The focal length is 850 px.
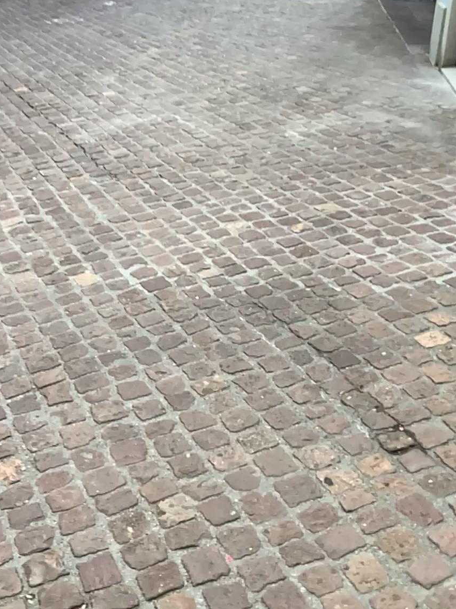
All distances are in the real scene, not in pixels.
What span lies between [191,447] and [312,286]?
1036 mm

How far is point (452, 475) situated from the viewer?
7.27 feet

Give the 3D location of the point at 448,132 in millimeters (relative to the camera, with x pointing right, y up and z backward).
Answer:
(1220, 949, -4784)

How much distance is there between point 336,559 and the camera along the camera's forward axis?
77.5 inches

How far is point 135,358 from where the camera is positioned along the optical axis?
111 inches

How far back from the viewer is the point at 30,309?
3.18 m

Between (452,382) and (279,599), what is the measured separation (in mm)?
1000

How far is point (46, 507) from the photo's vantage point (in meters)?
2.19

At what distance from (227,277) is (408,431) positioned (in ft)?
3.72

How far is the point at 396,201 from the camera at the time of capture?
3938 millimetres

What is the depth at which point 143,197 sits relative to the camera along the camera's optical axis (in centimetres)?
415

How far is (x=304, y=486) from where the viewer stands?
2204 mm

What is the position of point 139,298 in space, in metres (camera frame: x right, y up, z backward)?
(-0.33, 0.02, -3.20)

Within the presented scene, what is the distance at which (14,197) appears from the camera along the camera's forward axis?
4.28 m

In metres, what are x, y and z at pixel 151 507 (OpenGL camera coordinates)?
(-0.19, -0.51, -2.16)

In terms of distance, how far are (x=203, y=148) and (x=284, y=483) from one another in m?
2.86
